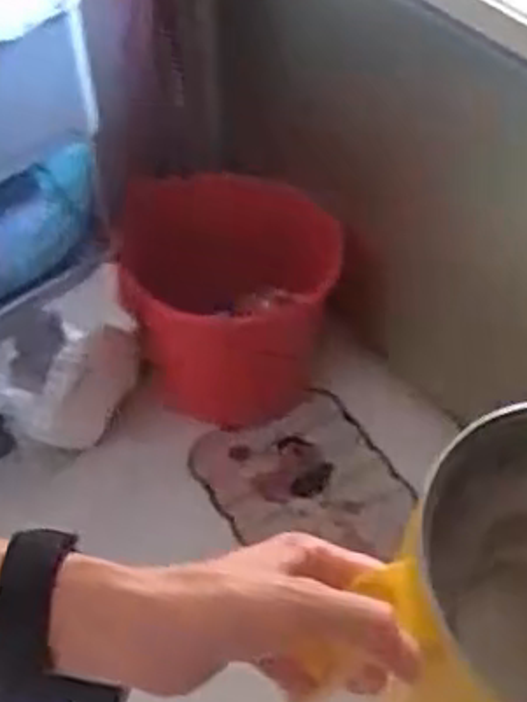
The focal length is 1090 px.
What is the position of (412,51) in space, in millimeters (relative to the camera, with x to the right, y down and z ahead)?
(182, -367, 1321)

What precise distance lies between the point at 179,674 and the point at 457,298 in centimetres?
114.4

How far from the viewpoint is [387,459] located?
162.6 cm

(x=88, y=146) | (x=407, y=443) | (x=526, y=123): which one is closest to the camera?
(x=526, y=123)

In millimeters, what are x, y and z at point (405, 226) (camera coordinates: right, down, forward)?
(200, -177, 1541)

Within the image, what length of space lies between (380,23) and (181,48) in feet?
1.222

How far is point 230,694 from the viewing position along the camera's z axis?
1.240 meters

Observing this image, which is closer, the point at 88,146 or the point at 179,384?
the point at 88,146

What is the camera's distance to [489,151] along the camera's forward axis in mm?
1353

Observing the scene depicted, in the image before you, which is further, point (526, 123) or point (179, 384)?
point (179, 384)

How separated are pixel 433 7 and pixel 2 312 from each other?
690mm

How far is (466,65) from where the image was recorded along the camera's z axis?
1271mm

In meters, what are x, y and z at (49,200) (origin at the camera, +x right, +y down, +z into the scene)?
(-0.289, -0.204, 1.457)

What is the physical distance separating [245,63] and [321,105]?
0.130 metres

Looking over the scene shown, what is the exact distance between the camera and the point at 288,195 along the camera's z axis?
5.436 ft

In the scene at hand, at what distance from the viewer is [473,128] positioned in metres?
1.349

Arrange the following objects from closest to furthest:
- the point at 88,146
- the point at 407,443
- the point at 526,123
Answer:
the point at 526,123 → the point at 88,146 → the point at 407,443

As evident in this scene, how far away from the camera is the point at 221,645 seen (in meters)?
0.436

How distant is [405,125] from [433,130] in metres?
0.044

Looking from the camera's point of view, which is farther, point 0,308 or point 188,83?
point 188,83

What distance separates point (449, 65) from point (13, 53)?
514 mm

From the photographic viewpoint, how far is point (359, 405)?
1.633 meters

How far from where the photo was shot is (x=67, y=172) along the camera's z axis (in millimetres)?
1445
